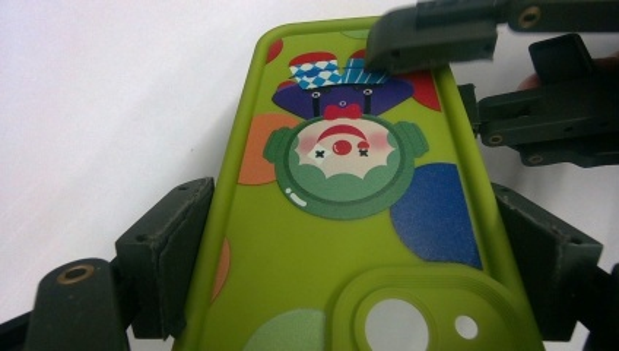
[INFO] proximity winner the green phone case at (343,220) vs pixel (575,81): green phone case at (343,220)
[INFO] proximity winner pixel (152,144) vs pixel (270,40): pixel (270,40)
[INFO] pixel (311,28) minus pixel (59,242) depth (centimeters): -3.5
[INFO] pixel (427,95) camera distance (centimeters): 9.4
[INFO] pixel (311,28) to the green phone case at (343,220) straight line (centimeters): 8.4
